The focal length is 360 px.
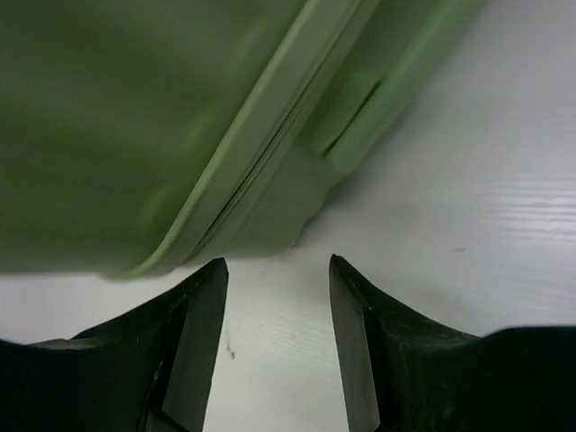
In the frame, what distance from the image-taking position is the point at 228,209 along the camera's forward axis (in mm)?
152

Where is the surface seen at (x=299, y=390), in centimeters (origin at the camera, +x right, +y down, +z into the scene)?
(0.8, 12.1, 24.4)

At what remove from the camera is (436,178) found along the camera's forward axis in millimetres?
225

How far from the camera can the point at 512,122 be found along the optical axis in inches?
8.27

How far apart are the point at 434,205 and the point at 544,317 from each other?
0.278 ft

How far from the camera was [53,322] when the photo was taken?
378 millimetres

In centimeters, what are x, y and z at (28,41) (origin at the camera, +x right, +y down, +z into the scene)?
(-6.3, -4.3, 8.6)

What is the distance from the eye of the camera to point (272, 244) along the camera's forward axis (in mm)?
220

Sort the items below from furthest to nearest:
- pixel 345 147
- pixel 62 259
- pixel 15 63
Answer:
pixel 345 147 > pixel 62 259 > pixel 15 63

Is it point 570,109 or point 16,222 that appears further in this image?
point 570,109

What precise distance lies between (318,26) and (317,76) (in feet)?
0.060

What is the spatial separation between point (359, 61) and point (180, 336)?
13.4 cm

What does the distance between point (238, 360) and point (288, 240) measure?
0.108 meters

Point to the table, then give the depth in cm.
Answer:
(469, 225), 21.2 cm

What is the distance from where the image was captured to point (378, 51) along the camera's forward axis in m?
0.158

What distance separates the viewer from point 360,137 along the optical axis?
0.177 metres

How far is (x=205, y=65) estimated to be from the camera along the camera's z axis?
11.6 cm
